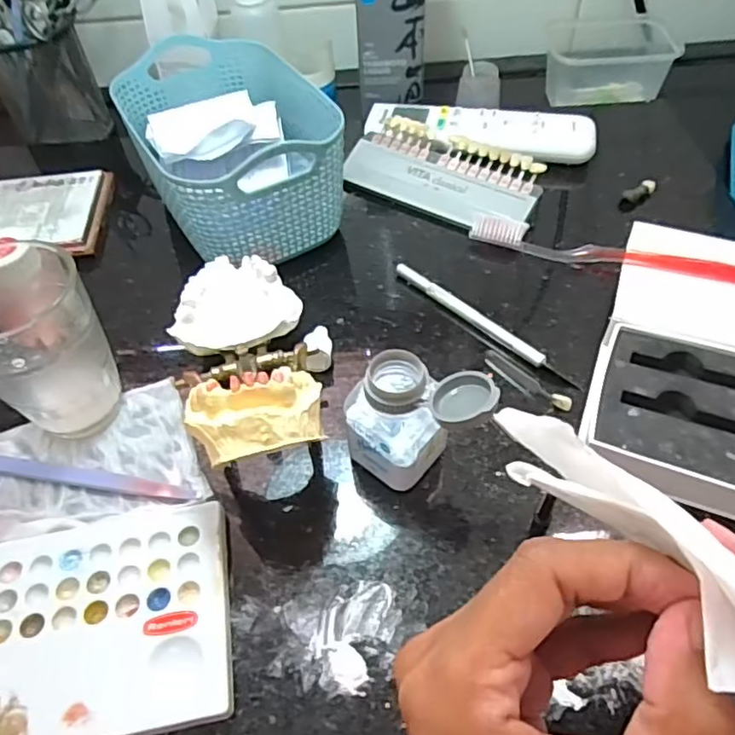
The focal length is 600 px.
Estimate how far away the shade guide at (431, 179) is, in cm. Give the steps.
Edges: (353, 147), (536, 205)
True size ≈ 14.3 cm
Apparent size = √((536 − 353)² + (205 − 147)²) = 192 px
Distance from the camera = focal length × true size / apparent size = 600 × 14.3 / 192 = 44.7 cm
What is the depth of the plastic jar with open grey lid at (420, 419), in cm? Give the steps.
Edges: (369, 473), (478, 371)
True size ≈ 7.1 cm
Apparent size = √((478 − 369)² + (473 − 371)²) = 149 px
Distance from the camera = focal length × true size / apparent size = 600 × 7.1 / 149 = 28.6 cm
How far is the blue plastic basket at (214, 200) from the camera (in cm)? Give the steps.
Edges: (122, 120), (345, 120)
True size ≈ 15.8 cm
Apparent size = 345 − 122 = 223 px
Distance from the camera = focal length × true size / apparent size = 600 × 15.8 / 223 = 42.5 cm
